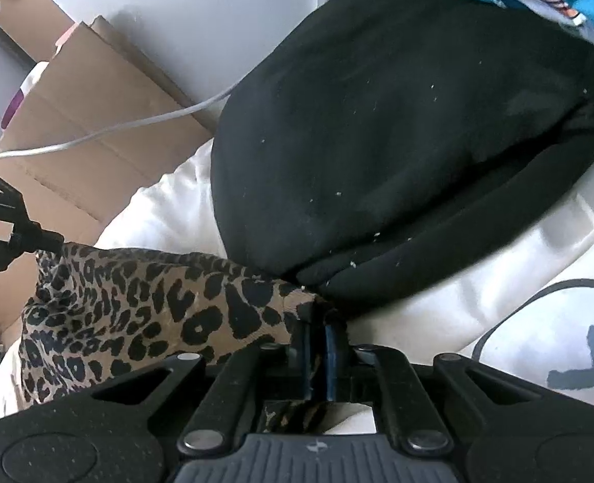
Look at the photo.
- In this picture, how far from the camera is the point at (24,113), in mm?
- 360 millimeters
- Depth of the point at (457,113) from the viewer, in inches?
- 7.2 inches
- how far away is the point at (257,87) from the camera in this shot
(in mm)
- 306 millimeters
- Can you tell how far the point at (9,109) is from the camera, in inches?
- 16.3 inches
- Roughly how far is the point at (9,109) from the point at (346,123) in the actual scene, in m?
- 0.501 meters
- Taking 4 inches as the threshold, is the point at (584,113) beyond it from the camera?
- yes
